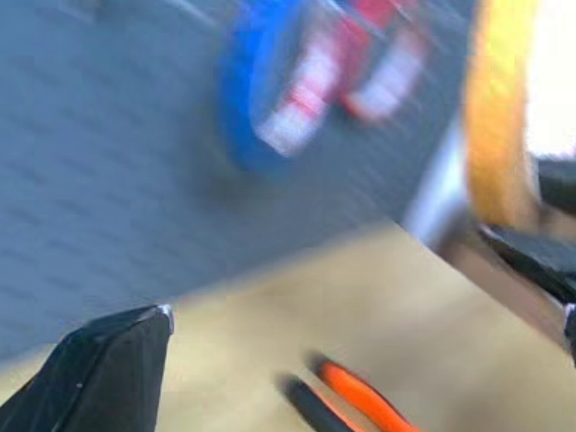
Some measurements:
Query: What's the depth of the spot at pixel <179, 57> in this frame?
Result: 309 mm
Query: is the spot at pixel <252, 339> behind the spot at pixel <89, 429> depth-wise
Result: Yes
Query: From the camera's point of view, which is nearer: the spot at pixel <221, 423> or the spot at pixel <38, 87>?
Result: The spot at pixel <38, 87>
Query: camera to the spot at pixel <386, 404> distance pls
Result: 368 mm
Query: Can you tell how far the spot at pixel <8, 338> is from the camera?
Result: 327 mm
